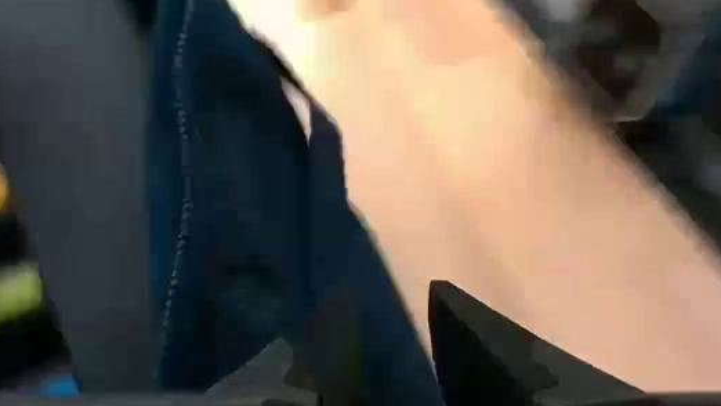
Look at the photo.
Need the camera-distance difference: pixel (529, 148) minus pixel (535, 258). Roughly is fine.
~23 millimetres.
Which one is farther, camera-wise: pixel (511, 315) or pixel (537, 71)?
Pixel (537, 71).
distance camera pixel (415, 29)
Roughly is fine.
~216 millimetres.
